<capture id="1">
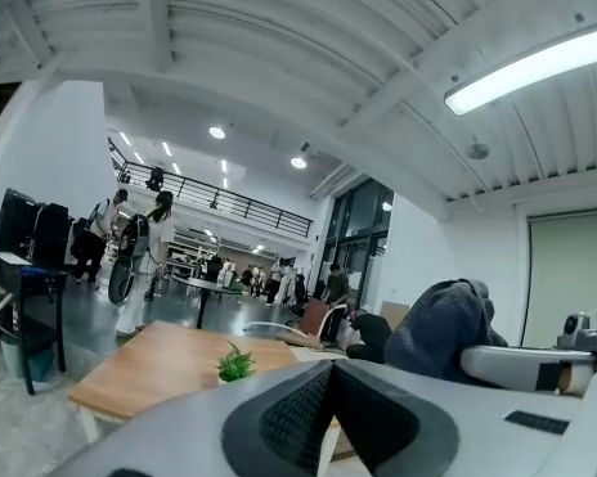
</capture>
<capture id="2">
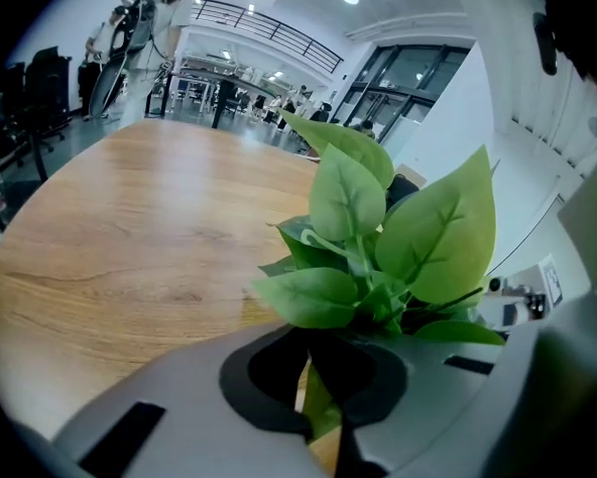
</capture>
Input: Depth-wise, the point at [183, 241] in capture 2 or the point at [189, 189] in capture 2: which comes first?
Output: The point at [183, 241] in capture 2
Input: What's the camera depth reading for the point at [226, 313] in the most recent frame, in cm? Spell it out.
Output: Sixteen centimetres
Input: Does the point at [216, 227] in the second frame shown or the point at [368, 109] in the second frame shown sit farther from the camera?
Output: The point at [368, 109] in the second frame shown
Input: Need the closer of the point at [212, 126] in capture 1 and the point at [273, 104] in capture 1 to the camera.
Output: The point at [273, 104] in capture 1
